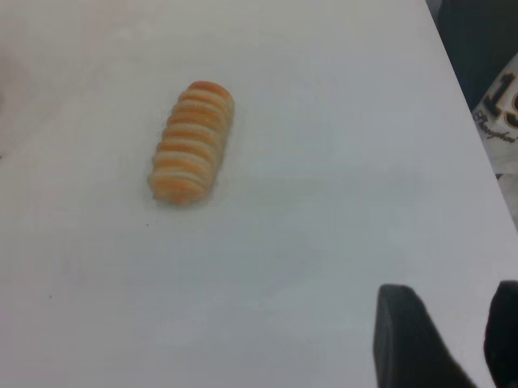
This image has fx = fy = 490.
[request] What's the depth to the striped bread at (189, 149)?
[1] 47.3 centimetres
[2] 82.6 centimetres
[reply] 1
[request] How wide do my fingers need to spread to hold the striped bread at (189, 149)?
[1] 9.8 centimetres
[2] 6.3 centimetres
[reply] 2
